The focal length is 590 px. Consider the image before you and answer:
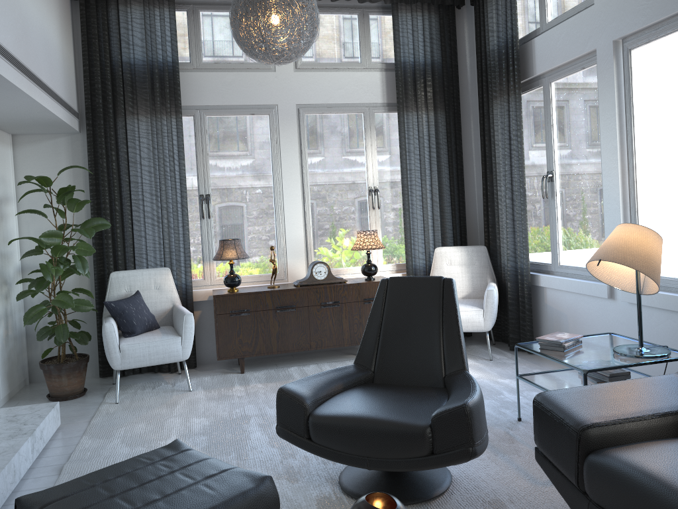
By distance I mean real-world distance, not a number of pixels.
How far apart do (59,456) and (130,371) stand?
61.5 inches

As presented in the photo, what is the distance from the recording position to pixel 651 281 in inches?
107

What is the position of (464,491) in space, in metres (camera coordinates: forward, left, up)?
(2.35, -0.50, -1.04)

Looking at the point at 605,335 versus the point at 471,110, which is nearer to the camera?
the point at 605,335

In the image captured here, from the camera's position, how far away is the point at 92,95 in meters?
4.46

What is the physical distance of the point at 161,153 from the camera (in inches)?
178

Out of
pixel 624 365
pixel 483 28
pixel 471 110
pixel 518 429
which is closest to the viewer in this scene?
pixel 624 365

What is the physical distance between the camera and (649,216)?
3.40 m

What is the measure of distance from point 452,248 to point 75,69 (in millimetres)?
3299

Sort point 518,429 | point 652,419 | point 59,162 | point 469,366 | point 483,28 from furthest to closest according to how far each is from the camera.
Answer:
point 483,28, point 59,162, point 469,366, point 518,429, point 652,419

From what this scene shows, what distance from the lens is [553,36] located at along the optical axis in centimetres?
410

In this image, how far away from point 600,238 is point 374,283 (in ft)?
5.42

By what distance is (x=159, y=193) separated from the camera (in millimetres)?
4537

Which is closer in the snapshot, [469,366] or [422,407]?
[422,407]

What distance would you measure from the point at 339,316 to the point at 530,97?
2.24m

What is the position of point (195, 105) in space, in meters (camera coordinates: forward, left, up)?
(4.72, 1.15, 1.01)

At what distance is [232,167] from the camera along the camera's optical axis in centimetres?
482

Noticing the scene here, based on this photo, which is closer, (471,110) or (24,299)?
(24,299)

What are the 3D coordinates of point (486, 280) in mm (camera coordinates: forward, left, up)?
(4828, -1218, -403)

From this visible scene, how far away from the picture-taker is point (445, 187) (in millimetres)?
5038

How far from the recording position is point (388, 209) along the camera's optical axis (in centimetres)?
512

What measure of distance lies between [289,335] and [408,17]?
284 centimetres

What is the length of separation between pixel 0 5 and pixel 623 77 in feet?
11.2
